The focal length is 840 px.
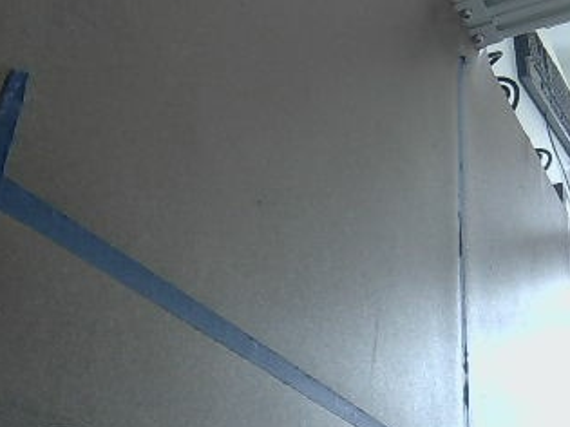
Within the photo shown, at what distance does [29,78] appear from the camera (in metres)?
0.25

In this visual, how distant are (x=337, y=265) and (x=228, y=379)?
11.9 centimetres

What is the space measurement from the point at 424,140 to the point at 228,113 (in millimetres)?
250

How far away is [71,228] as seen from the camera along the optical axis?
0.25 meters

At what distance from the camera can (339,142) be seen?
0.44 m

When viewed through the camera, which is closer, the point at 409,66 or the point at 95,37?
the point at 95,37

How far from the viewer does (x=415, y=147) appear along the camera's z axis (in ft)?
1.80

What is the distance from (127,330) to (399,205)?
26.8cm

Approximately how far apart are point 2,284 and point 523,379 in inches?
21.39

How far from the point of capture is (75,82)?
10.50 inches

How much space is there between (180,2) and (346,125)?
0.485 feet

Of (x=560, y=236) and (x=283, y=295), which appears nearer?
(x=283, y=295)

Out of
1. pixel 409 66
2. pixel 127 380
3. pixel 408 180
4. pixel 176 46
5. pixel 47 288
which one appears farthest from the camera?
pixel 409 66

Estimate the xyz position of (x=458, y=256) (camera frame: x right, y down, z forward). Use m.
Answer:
(0.120, 0.030, 0.588)

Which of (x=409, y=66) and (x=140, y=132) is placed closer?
(x=140, y=132)

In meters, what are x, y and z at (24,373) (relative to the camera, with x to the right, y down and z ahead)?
(-0.071, 0.043, 0.224)

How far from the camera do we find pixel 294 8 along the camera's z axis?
0.42 metres

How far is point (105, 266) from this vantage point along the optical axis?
0.26 meters

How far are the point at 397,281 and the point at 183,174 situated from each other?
7.93 inches

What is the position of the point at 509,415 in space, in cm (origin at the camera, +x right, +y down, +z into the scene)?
(16.7, 15.1, 62.6)

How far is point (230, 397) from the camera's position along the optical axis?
308 millimetres

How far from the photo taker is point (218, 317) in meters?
0.31

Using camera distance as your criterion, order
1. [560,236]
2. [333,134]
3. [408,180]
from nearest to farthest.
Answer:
1. [333,134]
2. [408,180]
3. [560,236]
